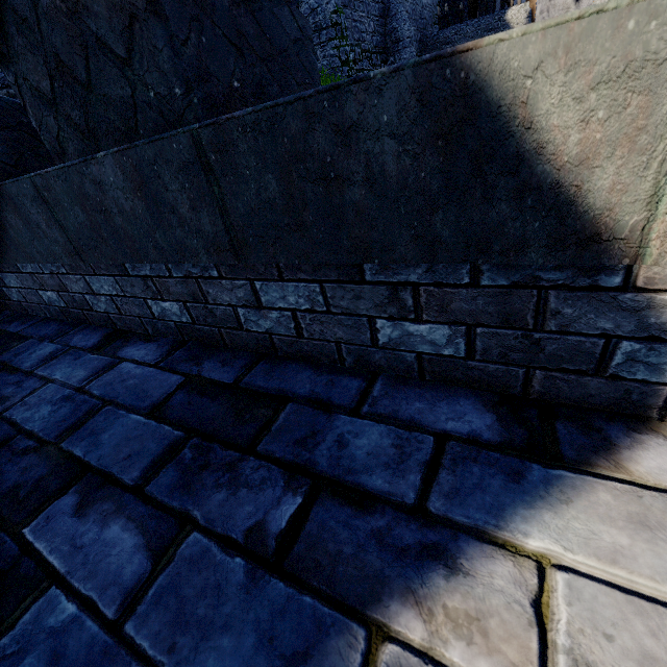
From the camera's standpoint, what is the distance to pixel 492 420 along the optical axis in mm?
1164

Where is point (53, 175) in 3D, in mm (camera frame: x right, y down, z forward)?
(-1459, -823, 1738)

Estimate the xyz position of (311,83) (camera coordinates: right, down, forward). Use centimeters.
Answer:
(-15, -163, 218)

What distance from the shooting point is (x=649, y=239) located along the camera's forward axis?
80 cm

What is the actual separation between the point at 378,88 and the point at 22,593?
1781 mm

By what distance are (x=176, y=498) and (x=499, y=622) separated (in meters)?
1.00

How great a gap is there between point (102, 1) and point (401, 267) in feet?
5.45

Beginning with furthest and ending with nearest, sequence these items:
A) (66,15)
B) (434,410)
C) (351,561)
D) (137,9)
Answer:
(66,15), (137,9), (434,410), (351,561)

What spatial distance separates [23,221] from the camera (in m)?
2.18

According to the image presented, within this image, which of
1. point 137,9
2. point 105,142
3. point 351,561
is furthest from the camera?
point 105,142

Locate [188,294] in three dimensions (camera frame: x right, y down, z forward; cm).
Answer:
(-79, -21, 181)

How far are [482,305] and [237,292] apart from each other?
43.0 inches

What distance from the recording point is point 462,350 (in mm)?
1222

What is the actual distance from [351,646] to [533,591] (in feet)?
1.42

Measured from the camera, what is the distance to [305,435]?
1.26 m

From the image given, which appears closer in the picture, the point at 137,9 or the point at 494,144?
the point at 494,144

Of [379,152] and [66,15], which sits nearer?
[379,152]

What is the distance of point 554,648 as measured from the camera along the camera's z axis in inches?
26.9

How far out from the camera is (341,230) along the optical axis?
1.16 m

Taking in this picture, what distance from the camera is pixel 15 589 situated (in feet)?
3.36

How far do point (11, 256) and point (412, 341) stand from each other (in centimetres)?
315

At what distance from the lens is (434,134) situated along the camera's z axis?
2.87 ft

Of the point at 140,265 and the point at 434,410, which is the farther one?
the point at 140,265
